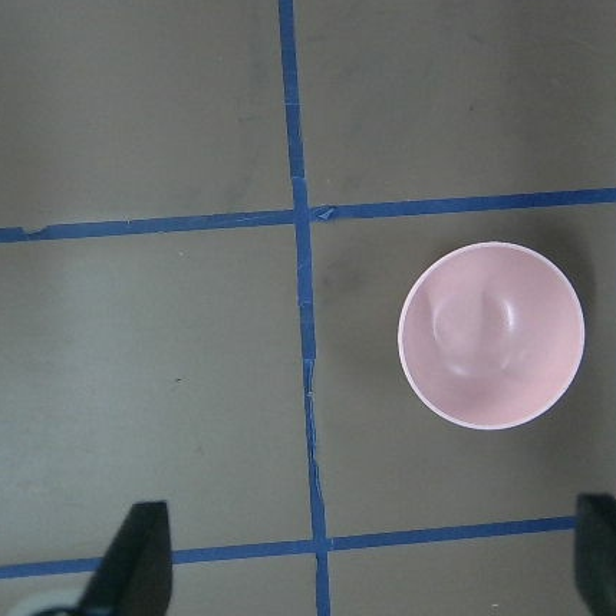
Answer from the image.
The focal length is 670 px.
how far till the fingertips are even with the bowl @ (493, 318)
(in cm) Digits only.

31.0

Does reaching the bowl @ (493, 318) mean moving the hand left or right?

right

